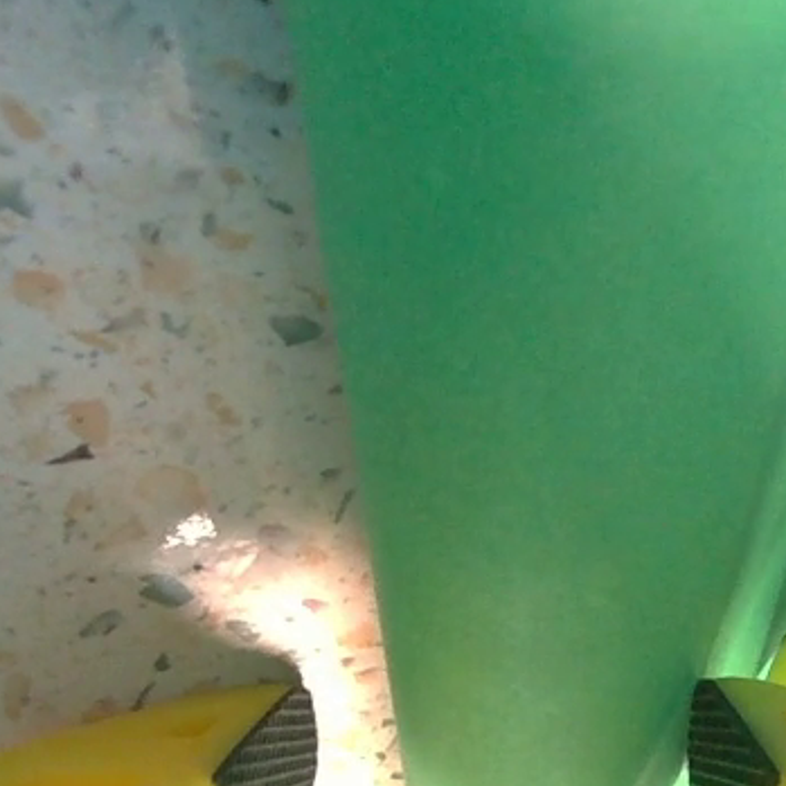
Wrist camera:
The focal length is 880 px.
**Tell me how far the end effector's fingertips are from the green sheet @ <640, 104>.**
About 0.063 m straight-line.

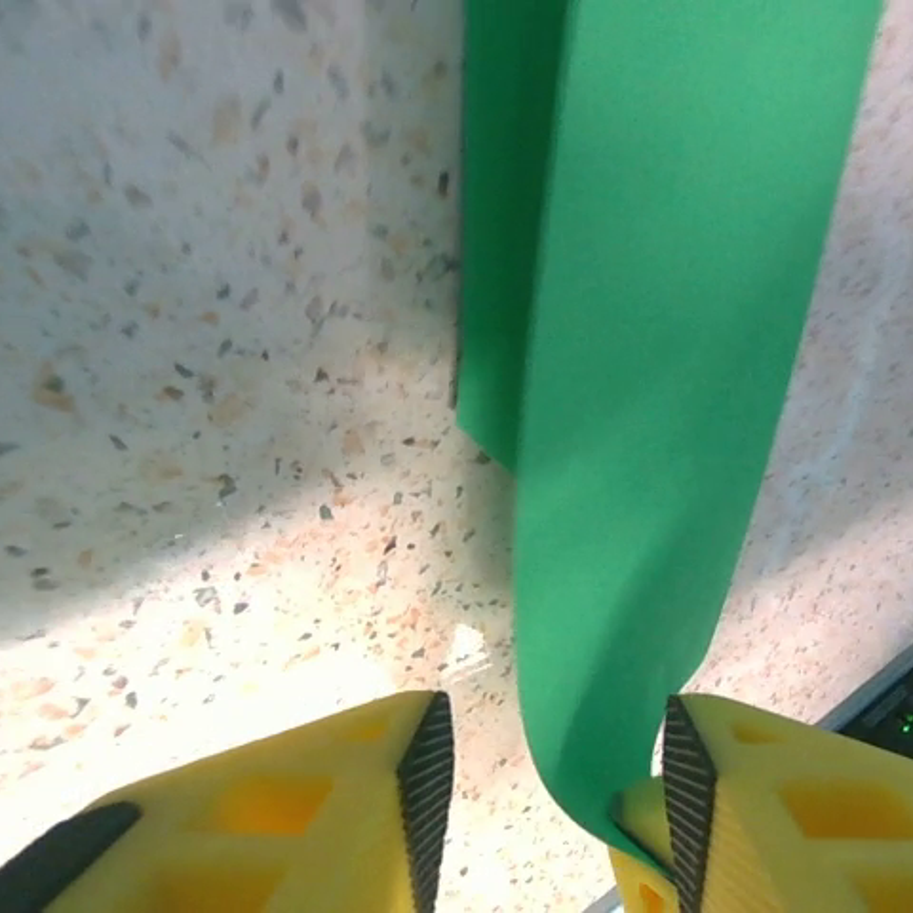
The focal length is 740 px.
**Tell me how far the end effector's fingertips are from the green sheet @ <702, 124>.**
About 0.103 m straight-line.

